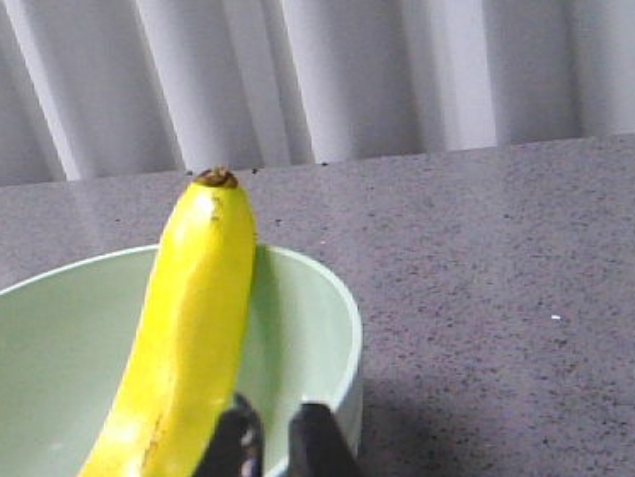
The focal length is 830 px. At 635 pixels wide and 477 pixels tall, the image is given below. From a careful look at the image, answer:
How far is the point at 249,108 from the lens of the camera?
0.74 meters

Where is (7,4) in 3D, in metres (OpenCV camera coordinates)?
(-0.282, -0.213, 0.747)

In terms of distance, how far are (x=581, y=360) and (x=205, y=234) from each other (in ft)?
0.63

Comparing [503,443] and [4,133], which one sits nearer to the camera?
[503,443]

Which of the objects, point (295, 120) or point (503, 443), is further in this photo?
point (295, 120)

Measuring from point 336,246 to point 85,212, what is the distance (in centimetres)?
28.4

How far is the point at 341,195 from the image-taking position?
649 mm

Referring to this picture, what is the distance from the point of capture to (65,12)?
2.423ft

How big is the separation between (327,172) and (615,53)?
23.5cm

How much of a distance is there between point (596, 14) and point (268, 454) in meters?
0.45

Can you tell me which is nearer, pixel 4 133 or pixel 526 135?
pixel 526 135

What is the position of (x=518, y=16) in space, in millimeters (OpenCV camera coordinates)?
(149, -166, 639)

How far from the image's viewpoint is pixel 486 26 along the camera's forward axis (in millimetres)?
645

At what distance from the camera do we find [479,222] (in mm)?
556

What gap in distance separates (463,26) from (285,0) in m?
0.14

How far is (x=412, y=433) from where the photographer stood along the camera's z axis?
376 mm

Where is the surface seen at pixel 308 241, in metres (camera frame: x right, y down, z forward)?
(-0.006, 0.002, 0.586)

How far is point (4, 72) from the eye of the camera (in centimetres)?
78.9

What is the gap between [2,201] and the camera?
0.82 meters

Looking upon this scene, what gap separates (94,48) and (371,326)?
1.414ft

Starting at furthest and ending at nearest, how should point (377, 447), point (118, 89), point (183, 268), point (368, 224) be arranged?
point (118, 89) > point (368, 224) > point (377, 447) > point (183, 268)

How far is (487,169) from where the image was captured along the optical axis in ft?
2.08

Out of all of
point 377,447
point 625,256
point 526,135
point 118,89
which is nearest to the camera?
point 377,447
